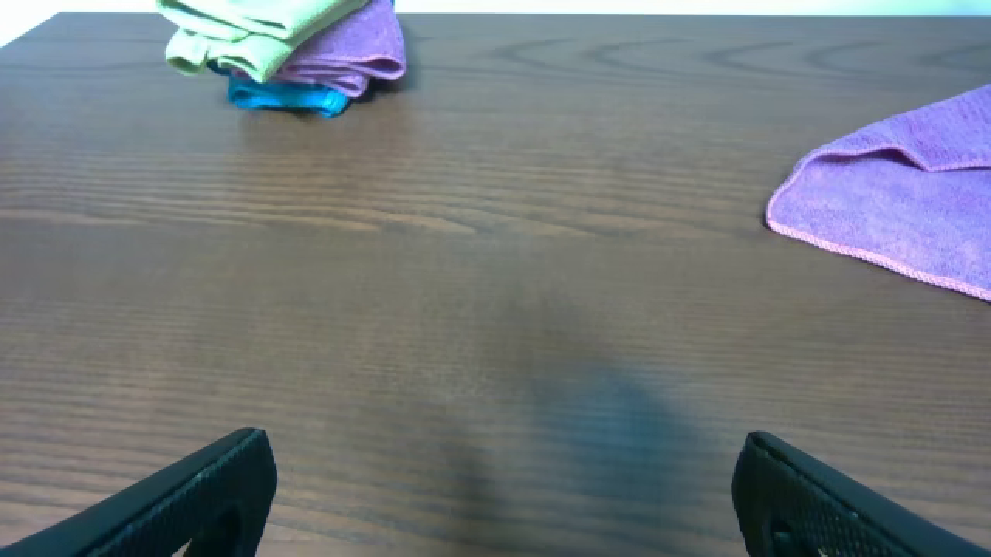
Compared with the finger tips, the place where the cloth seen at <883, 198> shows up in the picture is higher.
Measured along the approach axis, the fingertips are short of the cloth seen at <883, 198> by 0.25m.
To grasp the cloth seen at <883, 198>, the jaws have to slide right.
